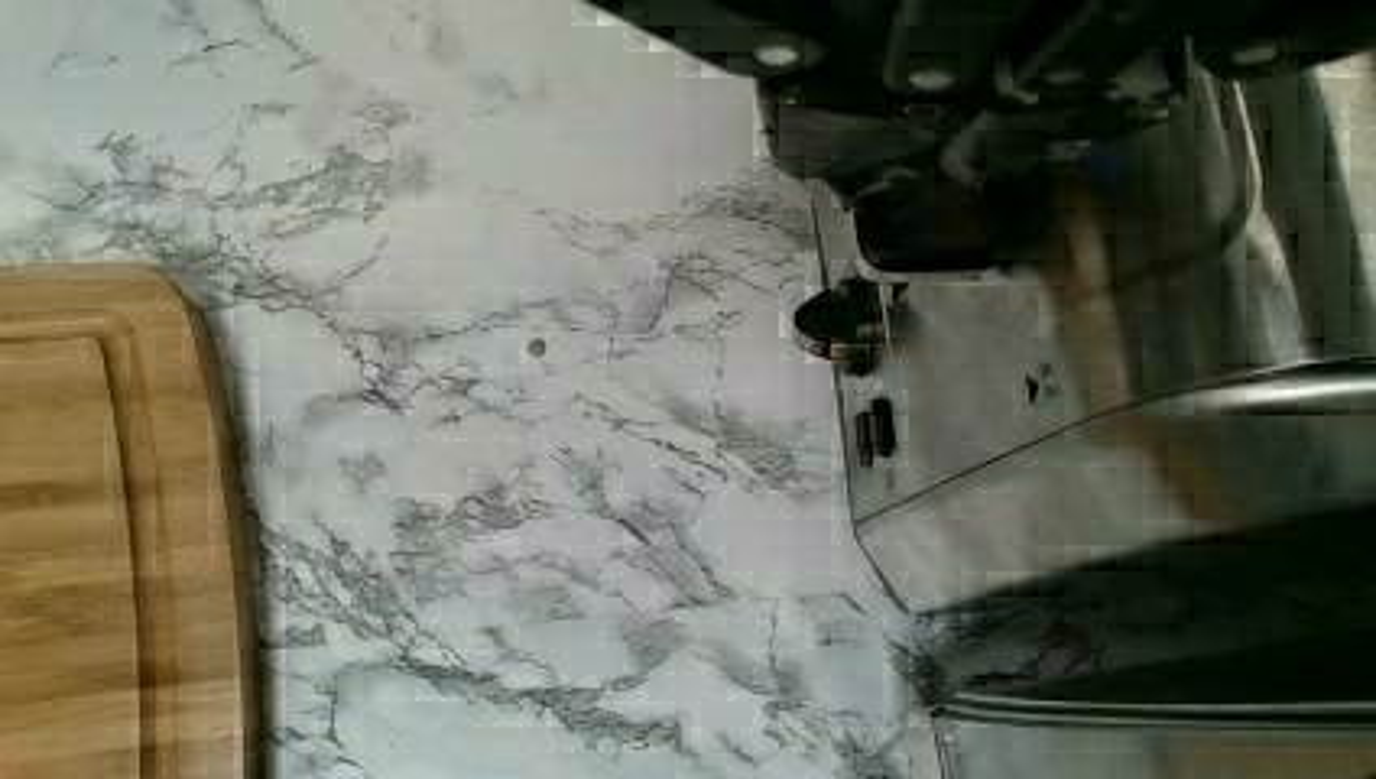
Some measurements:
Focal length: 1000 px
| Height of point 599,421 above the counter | 0.0 inches. |
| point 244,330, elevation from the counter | 0.0 inches. |
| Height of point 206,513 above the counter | 0.7 inches. |
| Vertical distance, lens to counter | 12.3 inches. |
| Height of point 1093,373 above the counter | 6.0 inches. |
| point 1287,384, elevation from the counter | 6.8 inches. |
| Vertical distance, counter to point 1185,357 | 6.5 inches. |
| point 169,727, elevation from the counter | 0.7 inches. |
